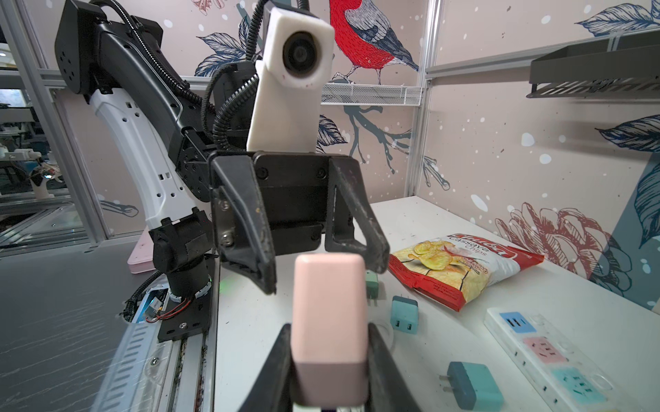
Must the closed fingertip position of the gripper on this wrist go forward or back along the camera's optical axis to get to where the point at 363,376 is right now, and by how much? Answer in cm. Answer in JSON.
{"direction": "back", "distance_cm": 2.1}

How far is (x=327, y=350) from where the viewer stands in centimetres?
7.4

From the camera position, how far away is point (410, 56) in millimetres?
794

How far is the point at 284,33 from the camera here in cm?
11.8

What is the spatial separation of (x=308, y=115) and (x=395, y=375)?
13.9cm

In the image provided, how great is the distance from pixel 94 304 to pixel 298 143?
1.696 ft

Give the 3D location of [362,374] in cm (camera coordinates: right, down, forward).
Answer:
(1.1, 5.1, 7.4)

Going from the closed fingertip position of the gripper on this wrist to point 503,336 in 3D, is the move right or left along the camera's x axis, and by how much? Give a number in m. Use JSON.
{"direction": "right", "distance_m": 0.256}

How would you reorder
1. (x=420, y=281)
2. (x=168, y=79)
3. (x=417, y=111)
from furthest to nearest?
(x=417, y=111) → (x=420, y=281) → (x=168, y=79)

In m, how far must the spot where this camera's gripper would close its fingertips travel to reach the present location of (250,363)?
0.300

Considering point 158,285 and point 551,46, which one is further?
point 551,46

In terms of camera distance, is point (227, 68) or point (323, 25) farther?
point (227, 68)

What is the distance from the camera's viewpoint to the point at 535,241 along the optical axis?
23.33 inches

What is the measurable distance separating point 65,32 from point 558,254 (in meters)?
0.960

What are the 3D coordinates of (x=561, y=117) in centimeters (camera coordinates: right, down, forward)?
(52.8, -18.1, 52.5)

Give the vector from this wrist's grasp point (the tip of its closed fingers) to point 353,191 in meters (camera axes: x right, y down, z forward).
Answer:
(0.015, -0.056, 0.041)

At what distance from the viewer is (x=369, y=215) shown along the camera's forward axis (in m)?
0.121

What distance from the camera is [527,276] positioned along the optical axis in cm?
48.7

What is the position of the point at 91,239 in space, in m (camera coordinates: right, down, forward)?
(-0.618, 0.092, 0.602)

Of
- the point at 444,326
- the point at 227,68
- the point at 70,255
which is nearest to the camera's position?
the point at 227,68

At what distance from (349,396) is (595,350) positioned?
1.616 feet

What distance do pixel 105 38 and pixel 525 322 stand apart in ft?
2.175

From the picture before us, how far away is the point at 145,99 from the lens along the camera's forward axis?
0.901ft

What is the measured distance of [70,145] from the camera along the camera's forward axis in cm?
54.8

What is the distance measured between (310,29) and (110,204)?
764 mm

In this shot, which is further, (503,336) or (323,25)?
(503,336)

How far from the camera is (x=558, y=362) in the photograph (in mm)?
294
